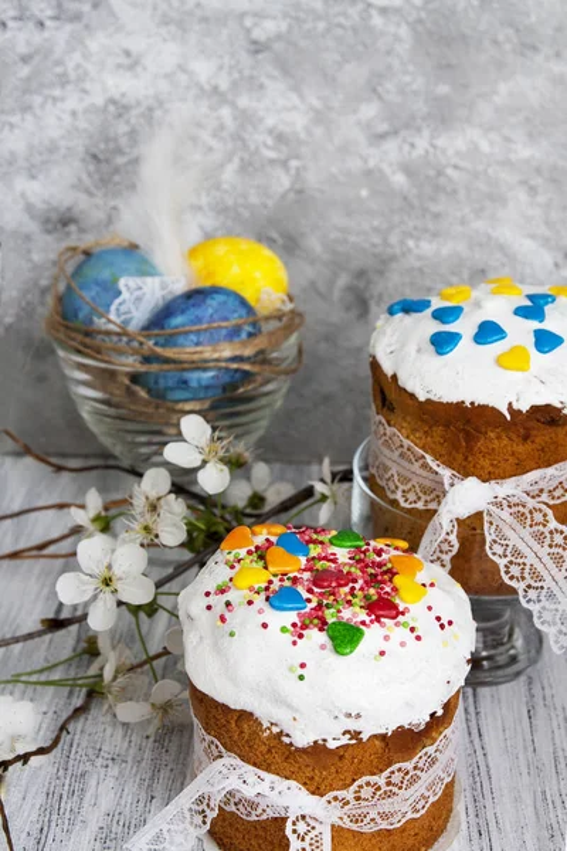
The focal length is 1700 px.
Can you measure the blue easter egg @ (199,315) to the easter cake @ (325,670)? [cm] 21.3 centimeters
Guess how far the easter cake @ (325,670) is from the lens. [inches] 22.0 inches
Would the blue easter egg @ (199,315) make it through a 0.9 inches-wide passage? no
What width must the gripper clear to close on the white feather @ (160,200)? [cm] 2.8 centimeters
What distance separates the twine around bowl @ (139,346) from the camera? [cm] 72.8 centimeters
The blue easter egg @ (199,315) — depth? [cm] 72.3 centimeters
